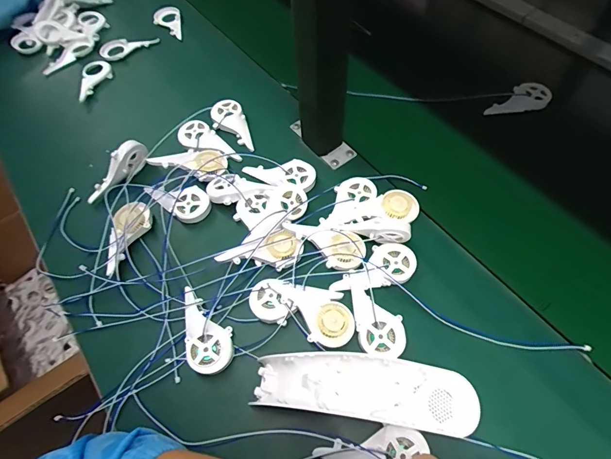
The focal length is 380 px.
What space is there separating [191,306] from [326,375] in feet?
0.525

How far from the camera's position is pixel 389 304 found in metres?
0.380

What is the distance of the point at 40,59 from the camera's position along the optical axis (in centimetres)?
65.3

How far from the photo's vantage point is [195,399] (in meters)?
0.359

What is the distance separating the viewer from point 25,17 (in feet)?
2.283

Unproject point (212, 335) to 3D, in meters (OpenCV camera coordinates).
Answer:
(-0.092, 0.104, 0.369)

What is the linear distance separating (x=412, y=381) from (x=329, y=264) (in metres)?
0.139

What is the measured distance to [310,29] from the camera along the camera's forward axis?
35.8 cm

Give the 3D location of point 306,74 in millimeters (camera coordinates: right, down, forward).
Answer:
(1, -168, 407)

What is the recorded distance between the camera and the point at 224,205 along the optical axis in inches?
17.87

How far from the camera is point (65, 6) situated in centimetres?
67.1

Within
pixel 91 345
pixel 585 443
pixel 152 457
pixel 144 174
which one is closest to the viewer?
pixel 152 457

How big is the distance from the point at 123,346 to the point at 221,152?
0.856 ft

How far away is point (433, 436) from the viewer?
1.044ft

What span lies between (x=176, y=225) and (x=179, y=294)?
95 millimetres

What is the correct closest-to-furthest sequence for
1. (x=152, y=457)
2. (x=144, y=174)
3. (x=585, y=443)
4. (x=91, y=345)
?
(x=152, y=457), (x=585, y=443), (x=91, y=345), (x=144, y=174)

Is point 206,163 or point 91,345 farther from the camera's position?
point 206,163

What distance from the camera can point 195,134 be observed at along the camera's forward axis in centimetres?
51.0

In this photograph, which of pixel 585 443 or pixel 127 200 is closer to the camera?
pixel 585 443

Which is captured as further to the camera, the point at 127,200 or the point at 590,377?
the point at 127,200

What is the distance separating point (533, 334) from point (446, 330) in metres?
0.083

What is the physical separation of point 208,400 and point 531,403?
11.88 inches

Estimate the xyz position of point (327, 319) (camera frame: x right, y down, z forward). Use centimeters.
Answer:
(2.2, 8.9, 37.3)
